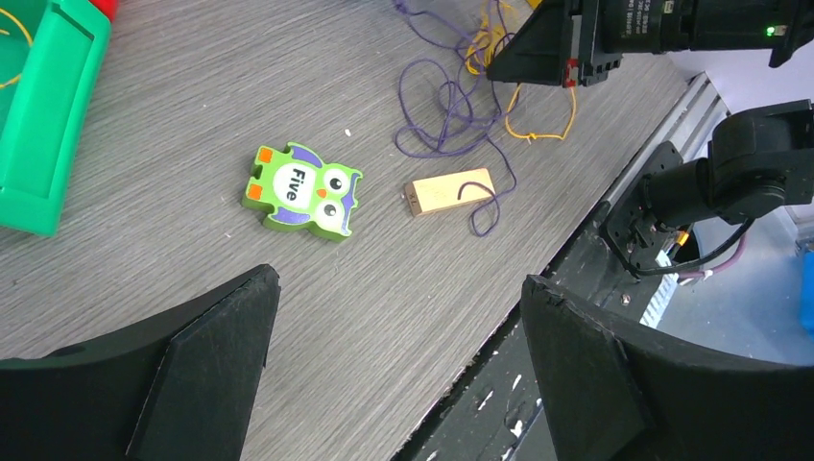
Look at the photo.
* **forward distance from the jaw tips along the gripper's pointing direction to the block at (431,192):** 14.1 cm
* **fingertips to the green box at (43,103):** 18.4 cm
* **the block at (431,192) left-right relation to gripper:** right
